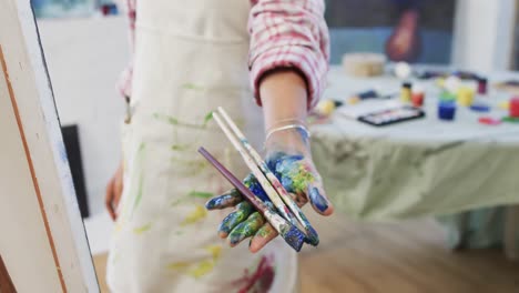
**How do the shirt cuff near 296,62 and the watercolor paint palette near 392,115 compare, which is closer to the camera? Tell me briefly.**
Going with the shirt cuff.

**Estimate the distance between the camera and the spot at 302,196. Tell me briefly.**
Roughly 3.6 ft from the viewpoint.

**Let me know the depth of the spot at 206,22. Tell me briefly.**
I'd estimate 4.8 ft.

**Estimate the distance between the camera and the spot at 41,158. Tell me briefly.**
3.6 ft, roughly.

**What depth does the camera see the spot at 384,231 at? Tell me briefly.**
It's 11.7 ft away.

